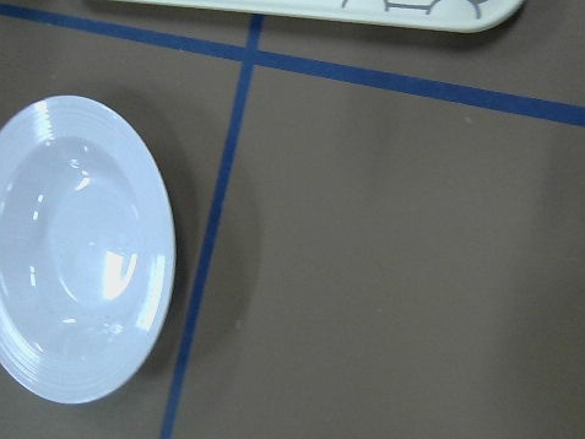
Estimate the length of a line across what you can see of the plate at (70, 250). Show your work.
Real span ≈ 22.2 cm
Edges: (69, 96), (69, 402)
Apparent span = 402 − 96 = 306 px
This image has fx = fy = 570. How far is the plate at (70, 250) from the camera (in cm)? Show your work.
Distance = focal length × real span / apparent span = 570 × 22.2 / 306 = 41.4 cm
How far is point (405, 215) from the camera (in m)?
0.331
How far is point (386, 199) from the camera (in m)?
0.337
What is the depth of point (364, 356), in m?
0.340
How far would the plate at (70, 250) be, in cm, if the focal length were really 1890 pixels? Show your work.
Distance = focal length × real span / apparent span = 1890 × 22.2 / 306 = 137.1 cm
